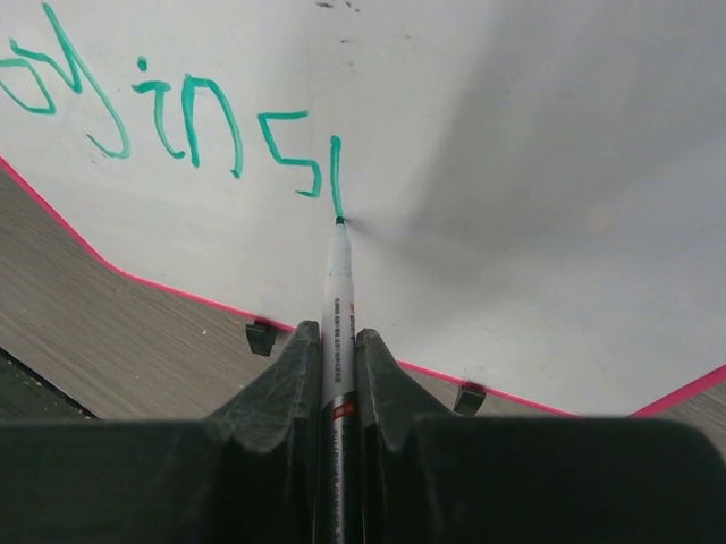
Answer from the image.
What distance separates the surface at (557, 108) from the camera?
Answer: 12 cm from the camera.
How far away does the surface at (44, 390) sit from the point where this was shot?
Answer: 42 cm.
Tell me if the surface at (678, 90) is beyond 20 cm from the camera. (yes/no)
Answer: No.
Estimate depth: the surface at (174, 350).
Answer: Depth: 38 cm.
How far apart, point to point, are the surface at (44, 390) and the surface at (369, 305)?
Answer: Around 33 cm.
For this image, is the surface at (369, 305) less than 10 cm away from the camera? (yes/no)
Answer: No.
